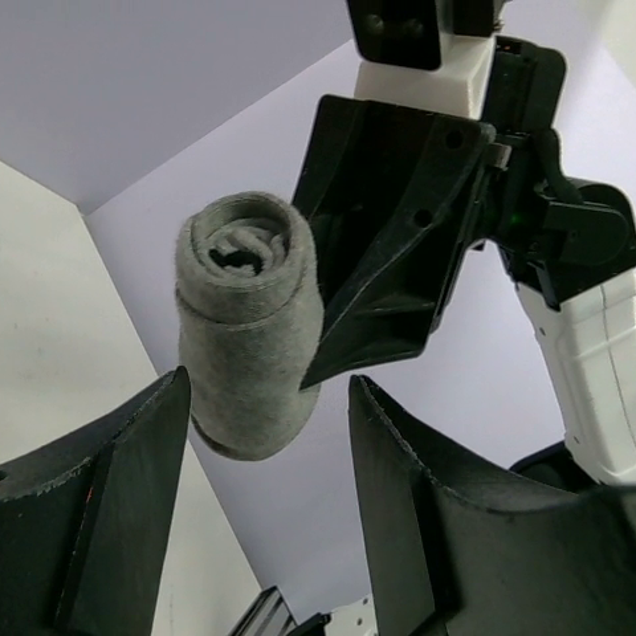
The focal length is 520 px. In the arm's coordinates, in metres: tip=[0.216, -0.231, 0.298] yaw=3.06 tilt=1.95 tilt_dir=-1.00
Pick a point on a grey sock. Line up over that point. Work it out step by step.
Grey sock: at (247, 294)
Spot straight below the gripper: left of the picture
Gap right in the picture ≈ -0.025 m (measured parallel to the ground, though from here the point appears right of the landing spot)
Gap up in the picture ≈ -0.010 m
Picture right, in the arm's axes = (cos(yaw), sin(yaw)) = (cos(3.06), sin(3.06)) = (-0.997, 0.082)
Picture up, in the arm's axes = (-sin(yaw), cos(yaw)) = (-0.082, -0.997)
Move = gap right × picture right + gap up × picture up = -0.025 × (-0.997, 0.082) + (-0.010) × (-0.082, -0.997) = (0.026, 0.008) m
Target = tip + move = (0.216, -0.231) + (0.026, 0.008) = (0.242, -0.223) m
Length of the move = √(0.026² + 0.008²) = 0.027 m
Lined up already (within 0.02 m)? 0.027 ≥ 0.02, so no
